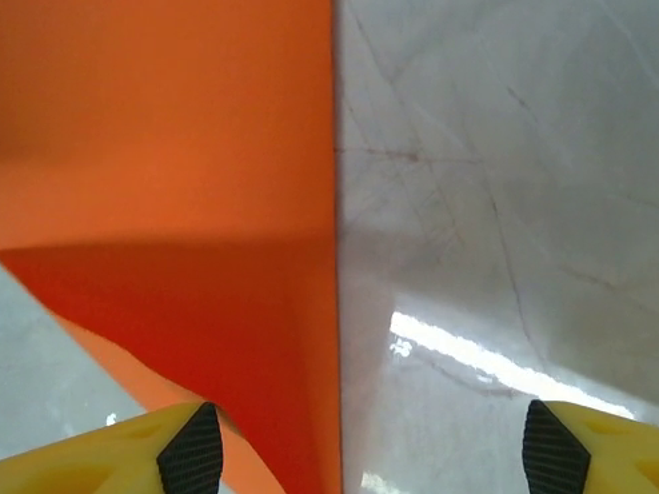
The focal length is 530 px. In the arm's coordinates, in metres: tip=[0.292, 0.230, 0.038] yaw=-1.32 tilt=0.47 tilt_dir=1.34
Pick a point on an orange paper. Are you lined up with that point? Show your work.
Orange paper: at (143, 52)
Spot straight below the gripper: (424, 357)
Error right in the picture: about -0.071 m
Error up in the picture: about 0.068 m
Picture right, in the arm's axes = (cos(yaw), sin(yaw)) = (cos(-1.32), sin(-1.32)) = (0.248, -0.969)
Picture up, in the arm's axes = (-sin(yaw), cos(yaw)) = (0.969, 0.248)
Move = error right * picture right + error up * picture up = -0.071 * (0.248, -0.969) + 0.068 * (0.969, 0.248) = (0.048, 0.086) m
Goal = tip + move = (0.292, 0.230) + (0.048, 0.086) = (0.340, 0.316) m
Distance to move = sqrt(0.048^2 + 0.086^2) = 0.098 m
Lined up (within 0.02 m)? 0.098 >= 0.02, so no
